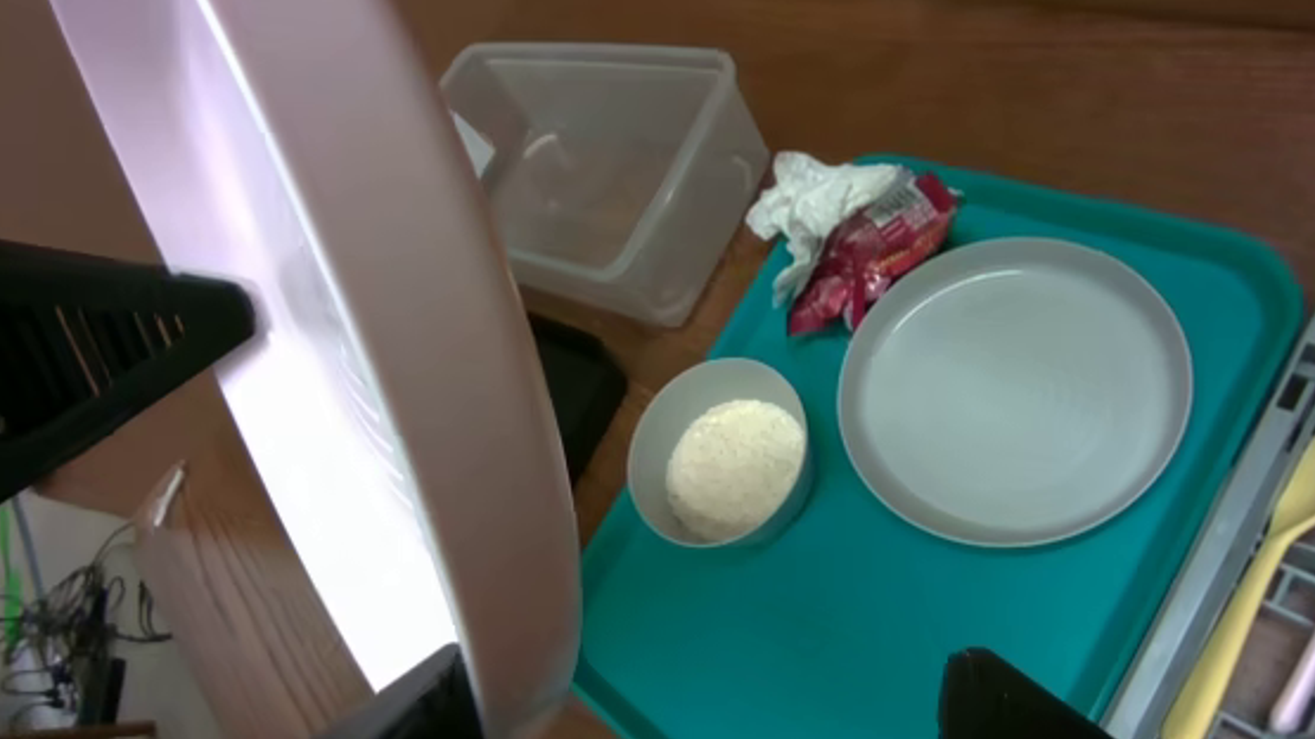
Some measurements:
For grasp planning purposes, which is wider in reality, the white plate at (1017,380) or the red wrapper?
The white plate.
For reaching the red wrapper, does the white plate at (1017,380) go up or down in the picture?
Up.
